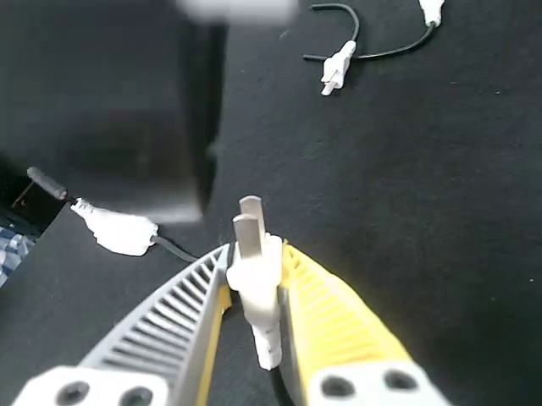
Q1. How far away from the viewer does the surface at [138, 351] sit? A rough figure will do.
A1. The surface at [138, 351] sits about 3 in away.

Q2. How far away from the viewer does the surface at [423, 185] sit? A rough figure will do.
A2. 8 in or so.

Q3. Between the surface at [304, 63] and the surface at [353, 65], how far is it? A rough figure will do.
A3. 2 in

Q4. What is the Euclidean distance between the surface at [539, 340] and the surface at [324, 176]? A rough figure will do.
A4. It comes to 6 in.

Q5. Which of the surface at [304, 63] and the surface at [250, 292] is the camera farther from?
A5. I think the surface at [304, 63].

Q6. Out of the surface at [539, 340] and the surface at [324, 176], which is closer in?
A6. I'd say the surface at [539, 340].

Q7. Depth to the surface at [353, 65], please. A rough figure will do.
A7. It's about 12 in away.

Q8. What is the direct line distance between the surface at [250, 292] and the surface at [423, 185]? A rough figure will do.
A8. About 6 in apart.

